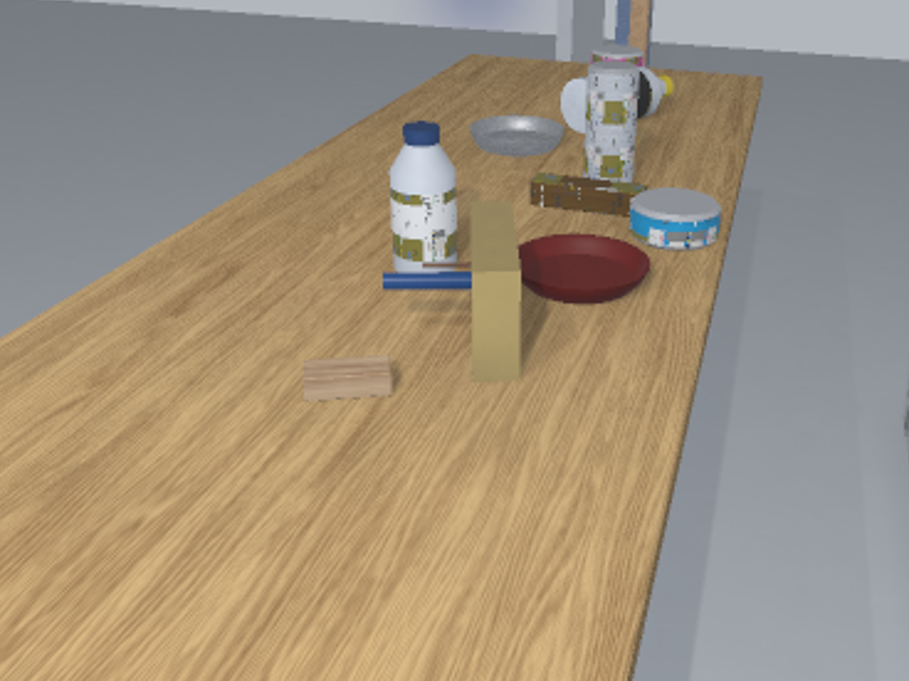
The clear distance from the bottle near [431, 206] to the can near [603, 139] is 8.7 inches.
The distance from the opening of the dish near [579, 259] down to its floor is 0.6 inches.
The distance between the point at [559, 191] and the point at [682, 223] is 6.1 inches.
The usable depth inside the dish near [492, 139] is 0.6 inches.
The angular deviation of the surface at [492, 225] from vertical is 90°.
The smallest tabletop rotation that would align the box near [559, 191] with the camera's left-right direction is 21°.
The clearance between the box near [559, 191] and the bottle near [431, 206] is 6.1 inches.
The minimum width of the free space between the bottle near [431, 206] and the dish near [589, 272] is 1.9 inches.
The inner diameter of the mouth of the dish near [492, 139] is 4.3 inches.
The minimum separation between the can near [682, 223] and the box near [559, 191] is 0.3 inches.
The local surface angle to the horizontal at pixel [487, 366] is 90°.
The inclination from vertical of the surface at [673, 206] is 88°.
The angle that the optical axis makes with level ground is 28°.
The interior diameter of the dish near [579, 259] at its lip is 4.4 inches.
